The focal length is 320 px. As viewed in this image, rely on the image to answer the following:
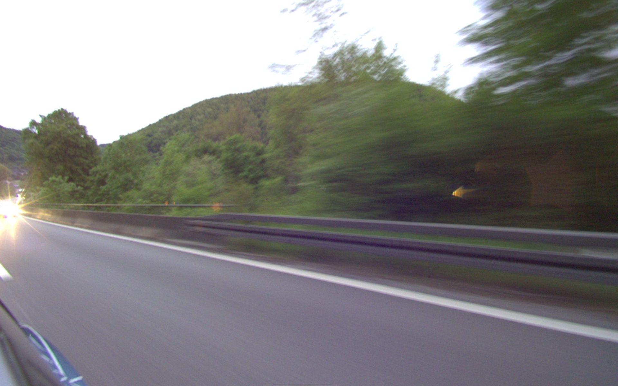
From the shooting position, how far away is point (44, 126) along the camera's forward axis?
55974mm

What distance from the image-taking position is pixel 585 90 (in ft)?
22.4

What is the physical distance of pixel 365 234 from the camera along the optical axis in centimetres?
661

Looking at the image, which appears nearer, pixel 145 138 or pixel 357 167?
pixel 357 167

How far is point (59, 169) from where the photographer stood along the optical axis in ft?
178

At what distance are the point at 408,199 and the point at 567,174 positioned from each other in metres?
4.12

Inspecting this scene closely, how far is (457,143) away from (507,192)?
2.63 meters

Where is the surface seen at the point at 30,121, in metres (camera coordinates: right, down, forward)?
(-47.18, -11.77, 55.41)

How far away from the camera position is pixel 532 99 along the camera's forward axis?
7.67 meters

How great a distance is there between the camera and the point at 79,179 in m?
56.8

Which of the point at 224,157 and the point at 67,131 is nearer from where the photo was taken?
the point at 224,157

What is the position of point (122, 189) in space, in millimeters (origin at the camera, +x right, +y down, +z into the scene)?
(-26057, -291, 46087)

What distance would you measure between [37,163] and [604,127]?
7069 cm

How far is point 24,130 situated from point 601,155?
7259 centimetres

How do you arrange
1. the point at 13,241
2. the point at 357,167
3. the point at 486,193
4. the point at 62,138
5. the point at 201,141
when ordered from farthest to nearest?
the point at 62,138, the point at 201,141, the point at 13,241, the point at 357,167, the point at 486,193

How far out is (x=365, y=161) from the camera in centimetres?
874

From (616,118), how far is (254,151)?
5043 centimetres

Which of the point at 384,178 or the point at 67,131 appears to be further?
the point at 67,131

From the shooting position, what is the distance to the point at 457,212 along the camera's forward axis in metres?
8.97

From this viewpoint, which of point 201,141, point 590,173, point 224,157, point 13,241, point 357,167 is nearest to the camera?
point 590,173

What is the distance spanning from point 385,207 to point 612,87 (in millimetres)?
5641

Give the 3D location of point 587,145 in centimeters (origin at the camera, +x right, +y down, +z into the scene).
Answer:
(613, -97, 694)

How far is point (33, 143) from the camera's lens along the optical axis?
171 ft
